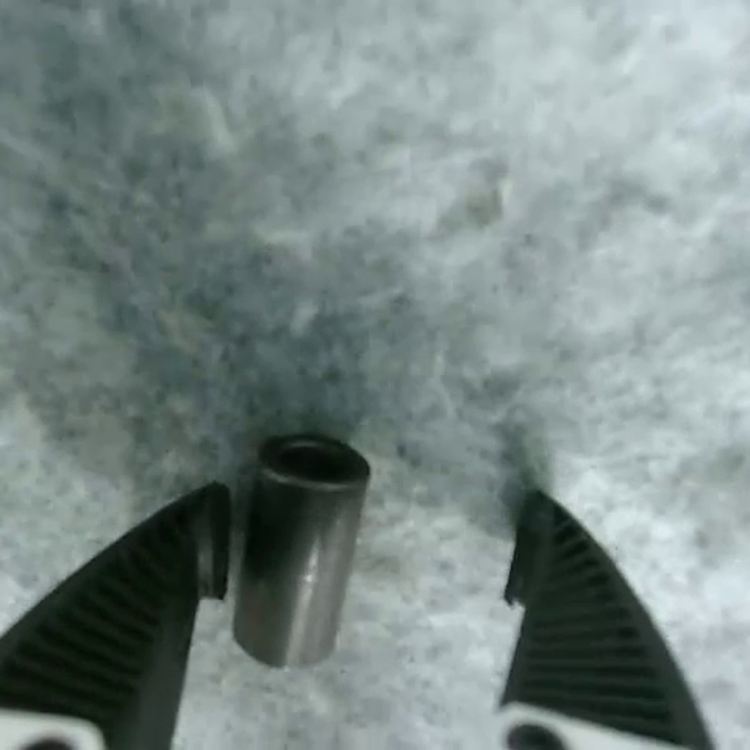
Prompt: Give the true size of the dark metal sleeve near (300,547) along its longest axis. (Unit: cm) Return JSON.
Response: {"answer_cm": 4.0}

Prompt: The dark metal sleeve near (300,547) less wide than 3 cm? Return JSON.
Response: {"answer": true}

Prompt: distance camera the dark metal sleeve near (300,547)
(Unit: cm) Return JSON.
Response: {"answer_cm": 11.3}

